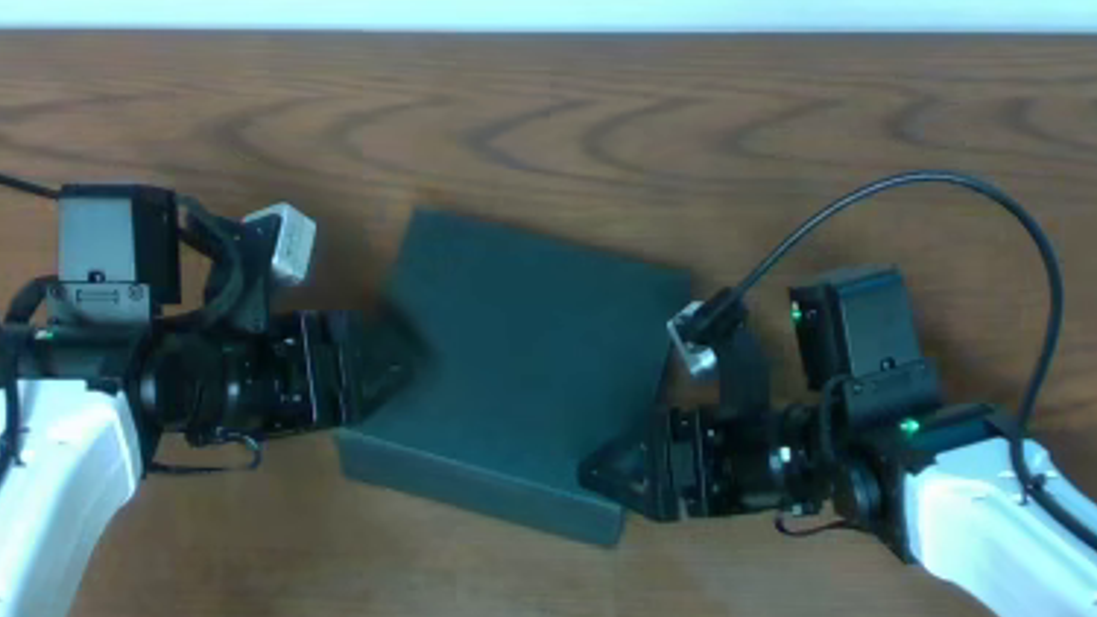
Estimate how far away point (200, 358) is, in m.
0.70
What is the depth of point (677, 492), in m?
0.78
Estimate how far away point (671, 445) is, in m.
0.76
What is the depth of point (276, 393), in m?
0.74
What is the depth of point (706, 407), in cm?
75.6
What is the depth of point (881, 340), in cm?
68.4
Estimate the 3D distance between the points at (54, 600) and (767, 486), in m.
0.40
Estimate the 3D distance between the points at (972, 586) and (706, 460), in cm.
19.2
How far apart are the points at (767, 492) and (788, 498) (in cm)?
1.2
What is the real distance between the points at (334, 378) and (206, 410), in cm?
7.5
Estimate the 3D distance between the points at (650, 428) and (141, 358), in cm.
29.2
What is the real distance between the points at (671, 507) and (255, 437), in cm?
24.2
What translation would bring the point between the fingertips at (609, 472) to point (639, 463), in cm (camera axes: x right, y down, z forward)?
2.0, -0.6, 2.1
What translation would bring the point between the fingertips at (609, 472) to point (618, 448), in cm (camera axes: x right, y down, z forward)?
0.3, -1.3, -5.2
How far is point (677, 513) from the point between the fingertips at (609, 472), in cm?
8.5
